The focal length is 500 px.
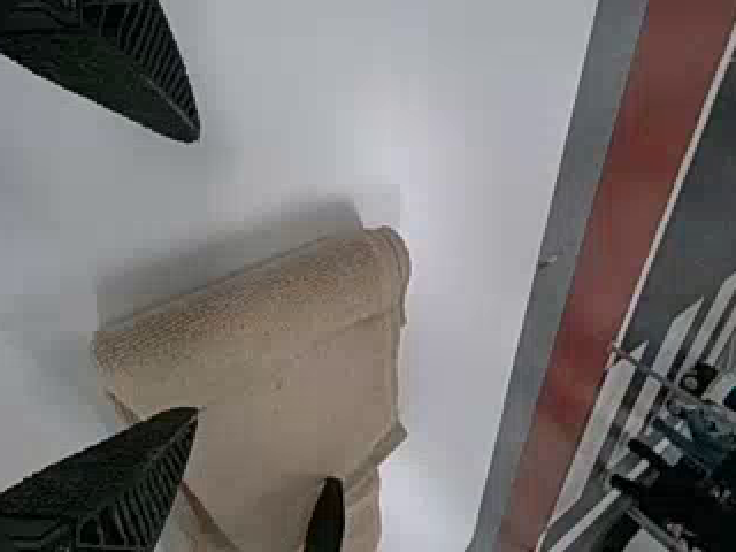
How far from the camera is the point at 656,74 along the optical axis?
2.002m

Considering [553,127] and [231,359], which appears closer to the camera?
[231,359]

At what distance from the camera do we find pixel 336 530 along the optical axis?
0.450m

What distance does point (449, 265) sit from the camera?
411mm

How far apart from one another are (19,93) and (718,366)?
7.723m

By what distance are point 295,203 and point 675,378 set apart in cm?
593.7

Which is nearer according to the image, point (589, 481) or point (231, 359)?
point (231, 359)

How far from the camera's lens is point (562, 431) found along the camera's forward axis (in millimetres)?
3603

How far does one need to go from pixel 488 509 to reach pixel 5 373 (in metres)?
3.700

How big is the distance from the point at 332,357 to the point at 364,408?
0.079 metres

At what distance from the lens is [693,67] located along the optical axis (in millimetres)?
2163

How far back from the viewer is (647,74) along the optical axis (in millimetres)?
1952

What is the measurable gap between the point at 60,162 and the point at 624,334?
3766mm

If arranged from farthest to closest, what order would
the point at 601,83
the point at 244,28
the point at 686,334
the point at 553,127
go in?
the point at 686,334, the point at 601,83, the point at 553,127, the point at 244,28

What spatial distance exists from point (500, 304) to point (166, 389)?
0.316 m

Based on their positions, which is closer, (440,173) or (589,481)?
(440,173)

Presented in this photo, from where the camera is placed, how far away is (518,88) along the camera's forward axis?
35.5cm

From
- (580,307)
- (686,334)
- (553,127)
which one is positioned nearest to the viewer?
(553,127)

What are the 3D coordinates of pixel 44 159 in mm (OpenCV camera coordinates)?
(-136, -49, 217)

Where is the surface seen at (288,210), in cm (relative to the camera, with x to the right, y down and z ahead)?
(-4.6, -3.8, 29.6)

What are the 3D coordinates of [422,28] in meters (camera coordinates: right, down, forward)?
(0.032, -0.144, 0.288)

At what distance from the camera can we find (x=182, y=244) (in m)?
0.268

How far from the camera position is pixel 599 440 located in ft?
14.329
